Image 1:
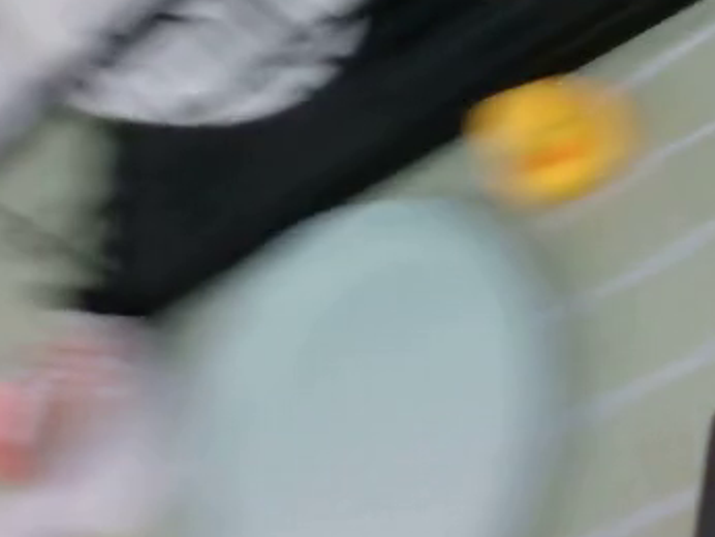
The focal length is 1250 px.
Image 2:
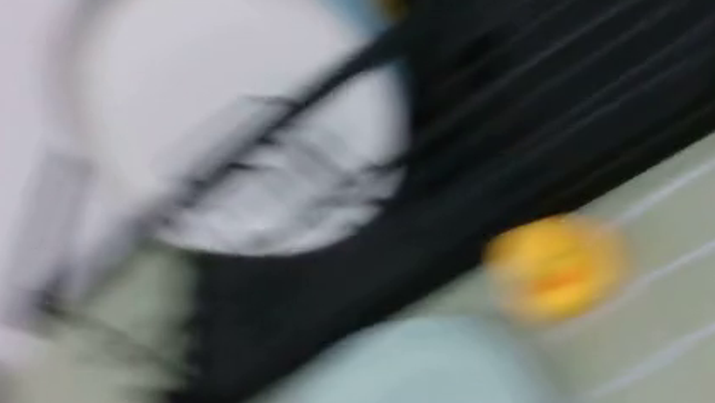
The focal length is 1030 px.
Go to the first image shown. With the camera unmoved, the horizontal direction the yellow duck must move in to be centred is left.
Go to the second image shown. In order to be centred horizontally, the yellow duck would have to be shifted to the left.
